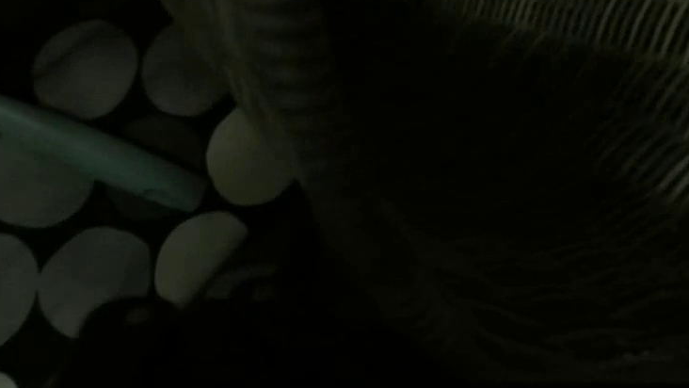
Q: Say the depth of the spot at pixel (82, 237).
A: About 14in
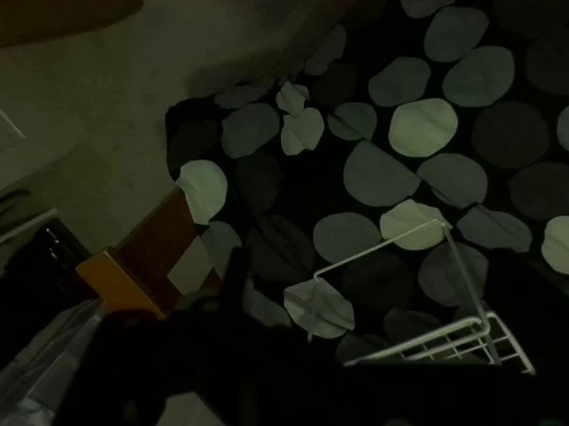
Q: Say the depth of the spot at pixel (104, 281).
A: About 22in
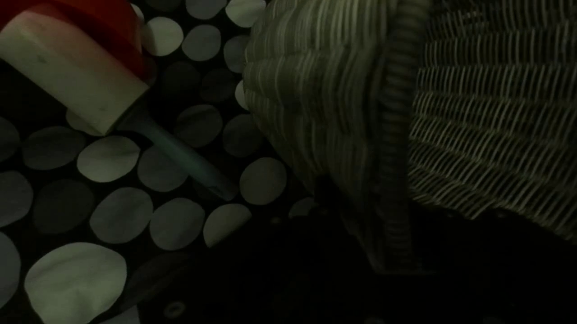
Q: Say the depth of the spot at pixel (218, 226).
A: About 14in
